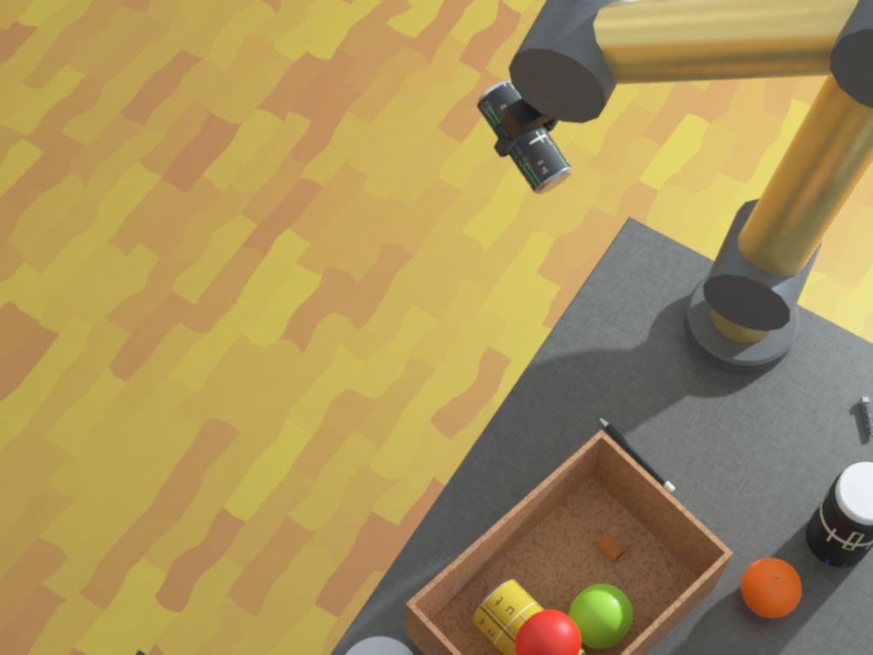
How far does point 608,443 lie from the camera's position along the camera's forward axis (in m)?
1.647

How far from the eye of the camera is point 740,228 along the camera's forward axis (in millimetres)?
1703

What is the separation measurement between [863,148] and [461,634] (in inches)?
27.32

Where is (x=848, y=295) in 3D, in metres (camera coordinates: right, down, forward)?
(0.763, -0.059, 2.693)

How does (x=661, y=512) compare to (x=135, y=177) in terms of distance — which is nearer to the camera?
(x=661, y=512)

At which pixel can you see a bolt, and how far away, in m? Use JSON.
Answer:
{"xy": [867, 414], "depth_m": 1.786}

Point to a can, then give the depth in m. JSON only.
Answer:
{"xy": [532, 145], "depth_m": 1.695}

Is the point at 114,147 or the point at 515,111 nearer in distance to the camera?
the point at 515,111

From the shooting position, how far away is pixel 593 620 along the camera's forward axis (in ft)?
5.247

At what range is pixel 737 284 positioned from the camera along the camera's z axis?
167.0cm

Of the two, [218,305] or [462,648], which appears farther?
[218,305]

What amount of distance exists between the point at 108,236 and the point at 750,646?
1556mm

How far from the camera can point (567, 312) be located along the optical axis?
1.863 meters

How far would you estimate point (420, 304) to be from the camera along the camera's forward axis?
105.50 inches

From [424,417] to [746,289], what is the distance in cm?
99.7

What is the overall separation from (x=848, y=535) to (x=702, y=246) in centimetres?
119.5

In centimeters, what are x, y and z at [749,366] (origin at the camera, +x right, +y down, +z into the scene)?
(38.7, 4.8, 179.6)

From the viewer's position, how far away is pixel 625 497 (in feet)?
5.611

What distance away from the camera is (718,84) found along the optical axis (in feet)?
9.595
